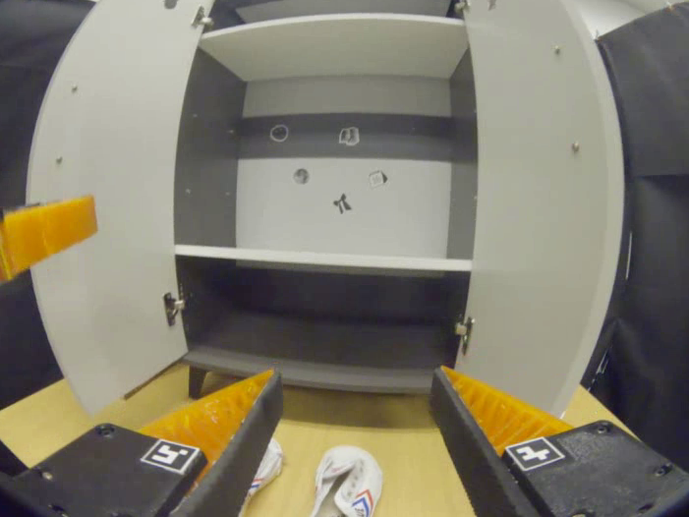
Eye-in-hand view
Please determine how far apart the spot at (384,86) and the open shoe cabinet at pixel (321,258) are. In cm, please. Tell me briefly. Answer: Best guess: 47.9 cm.
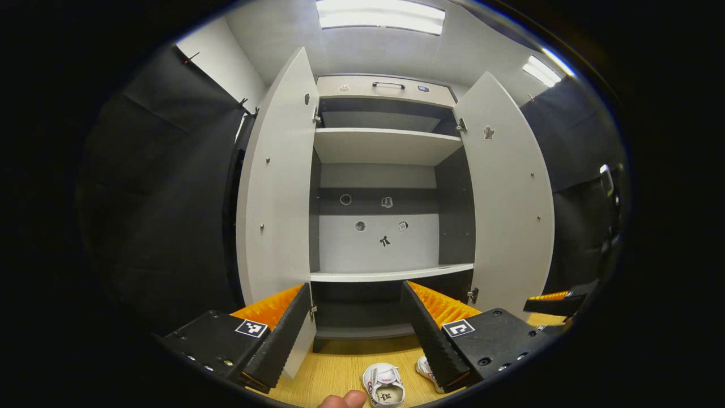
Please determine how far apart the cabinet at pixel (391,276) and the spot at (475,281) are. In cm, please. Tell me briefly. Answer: Best guess: 24.9 cm.
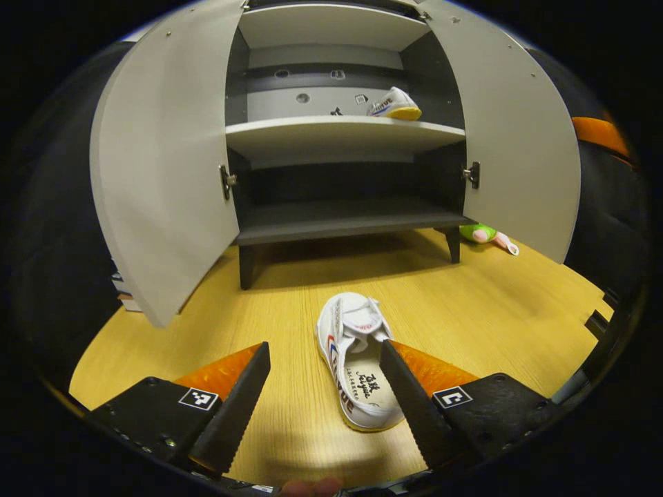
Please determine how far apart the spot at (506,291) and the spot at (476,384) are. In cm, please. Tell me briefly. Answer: Best guess: 36.4 cm.
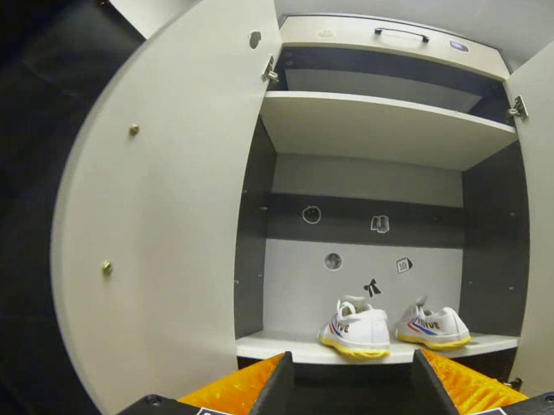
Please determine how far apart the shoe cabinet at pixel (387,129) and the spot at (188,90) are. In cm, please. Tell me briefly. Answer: Best guess: 38.3 cm.
